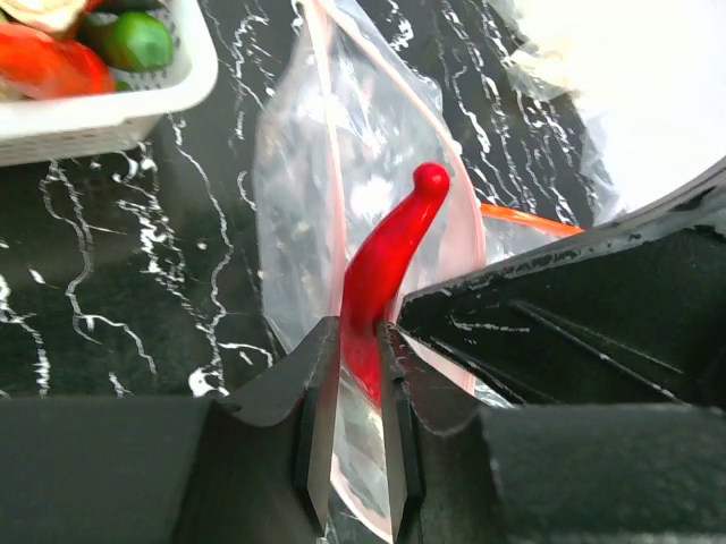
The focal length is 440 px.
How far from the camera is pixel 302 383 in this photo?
90mm

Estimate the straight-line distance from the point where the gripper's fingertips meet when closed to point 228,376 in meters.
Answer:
0.191

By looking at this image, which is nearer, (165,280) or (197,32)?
(197,32)

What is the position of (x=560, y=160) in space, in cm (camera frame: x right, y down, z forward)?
(25.0, -14.7, 55.9)

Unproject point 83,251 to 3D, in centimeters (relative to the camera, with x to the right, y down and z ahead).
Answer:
(-18.7, -1.7, 29.2)

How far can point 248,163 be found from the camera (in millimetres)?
365

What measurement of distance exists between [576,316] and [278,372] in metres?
0.073

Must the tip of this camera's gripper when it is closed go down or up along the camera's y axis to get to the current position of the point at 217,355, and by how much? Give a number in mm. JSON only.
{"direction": "down", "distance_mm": 36}

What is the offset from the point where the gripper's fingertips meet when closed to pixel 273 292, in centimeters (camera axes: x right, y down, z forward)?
(-6.8, -0.6, 19.0)

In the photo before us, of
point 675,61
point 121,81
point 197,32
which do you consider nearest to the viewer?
point 197,32

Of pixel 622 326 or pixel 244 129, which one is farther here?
pixel 244 129

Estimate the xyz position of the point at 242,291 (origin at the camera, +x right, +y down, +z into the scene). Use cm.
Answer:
(-9.2, 1.2, 33.0)

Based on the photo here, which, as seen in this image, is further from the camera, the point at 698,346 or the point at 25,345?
the point at 25,345

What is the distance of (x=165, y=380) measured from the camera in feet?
0.952

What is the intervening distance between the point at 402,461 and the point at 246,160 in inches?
13.05

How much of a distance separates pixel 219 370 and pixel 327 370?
224mm

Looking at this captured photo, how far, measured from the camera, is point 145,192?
321 mm

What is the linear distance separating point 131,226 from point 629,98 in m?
0.650

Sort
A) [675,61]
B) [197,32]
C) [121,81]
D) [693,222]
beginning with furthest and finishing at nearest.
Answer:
[675,61], [121,81], [197,32], [693,222]

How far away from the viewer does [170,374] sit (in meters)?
0.293

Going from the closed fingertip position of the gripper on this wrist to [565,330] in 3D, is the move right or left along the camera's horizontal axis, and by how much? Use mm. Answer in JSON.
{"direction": "right", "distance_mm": 52}

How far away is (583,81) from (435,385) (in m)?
0.608

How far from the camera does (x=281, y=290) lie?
340 millimetres

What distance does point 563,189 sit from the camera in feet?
1.778

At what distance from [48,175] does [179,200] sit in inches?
3.29

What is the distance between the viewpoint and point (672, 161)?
0.534m

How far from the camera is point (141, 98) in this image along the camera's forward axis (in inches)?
9.09
